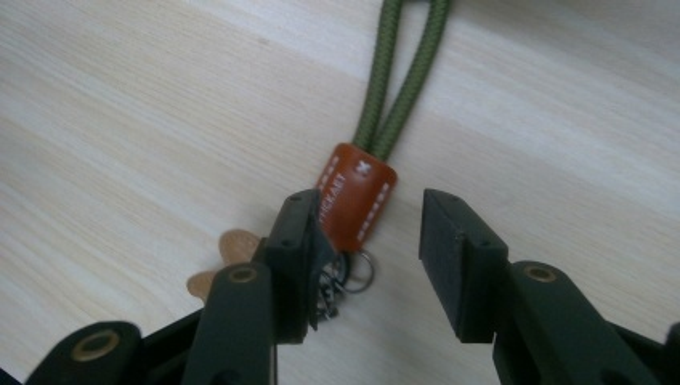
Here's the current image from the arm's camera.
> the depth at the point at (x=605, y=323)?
Approximately 5.5 centimetres.
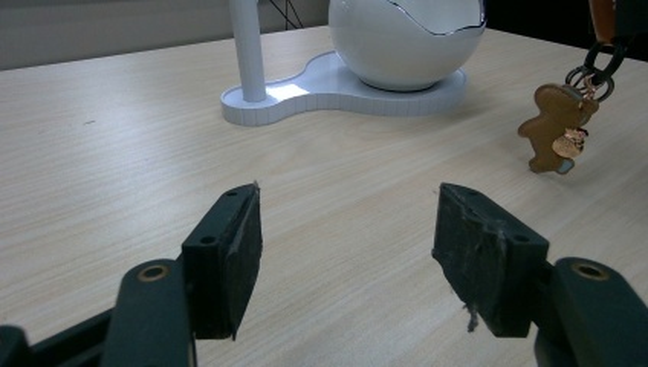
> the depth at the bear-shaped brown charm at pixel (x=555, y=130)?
Approximately 20.5 centimetres.
